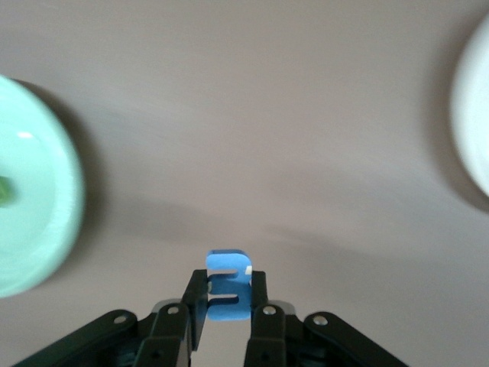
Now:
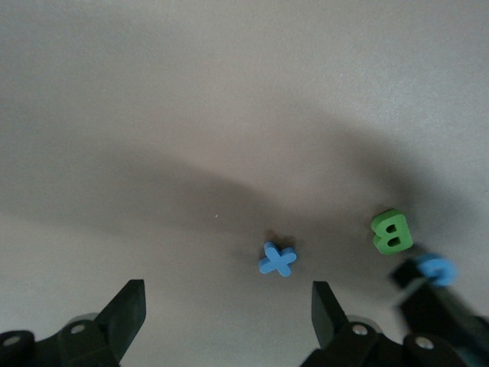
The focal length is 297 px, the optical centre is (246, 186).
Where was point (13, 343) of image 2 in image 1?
on the gripper
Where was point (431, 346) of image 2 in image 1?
on the gripper
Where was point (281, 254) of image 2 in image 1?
out of view
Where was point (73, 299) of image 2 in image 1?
out of view
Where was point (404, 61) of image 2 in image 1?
[437, 331]
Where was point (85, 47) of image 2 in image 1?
[237, 356]
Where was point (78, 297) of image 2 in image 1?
out of view
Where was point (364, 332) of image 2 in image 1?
on the gripper
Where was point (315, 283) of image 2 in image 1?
on the gripper
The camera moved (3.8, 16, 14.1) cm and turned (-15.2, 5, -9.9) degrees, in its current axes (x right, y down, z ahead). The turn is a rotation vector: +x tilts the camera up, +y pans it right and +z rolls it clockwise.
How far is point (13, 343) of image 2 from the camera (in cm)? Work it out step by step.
In image 1: it moves with the camera, so can't triangulate
Depth ≈ 9.6 cm
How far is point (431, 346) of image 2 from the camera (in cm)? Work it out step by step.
In image 1: it moves with the camera, so can't triangulate
Depth ≈ 9.4 cm
